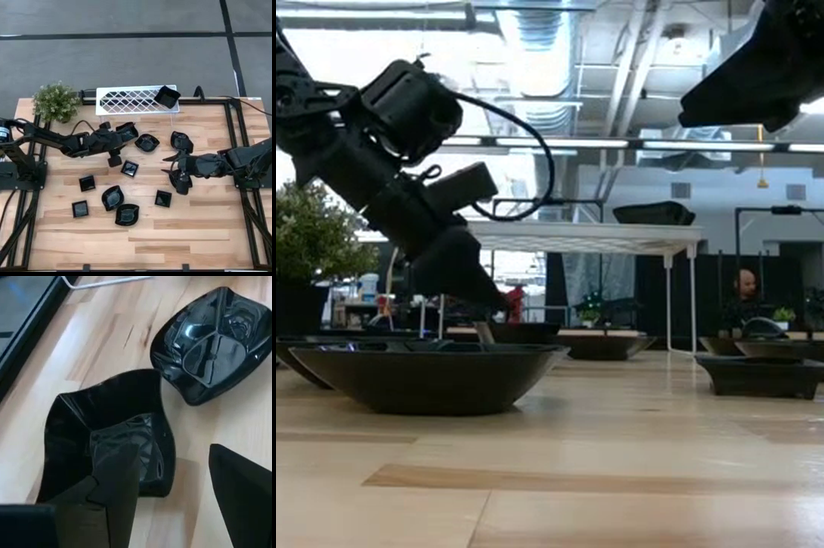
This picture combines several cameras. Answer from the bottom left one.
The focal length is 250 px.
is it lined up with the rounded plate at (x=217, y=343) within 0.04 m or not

No

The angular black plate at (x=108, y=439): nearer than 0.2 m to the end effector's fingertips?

Yes

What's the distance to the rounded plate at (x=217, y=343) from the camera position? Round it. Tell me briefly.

0.17 m, roughly.

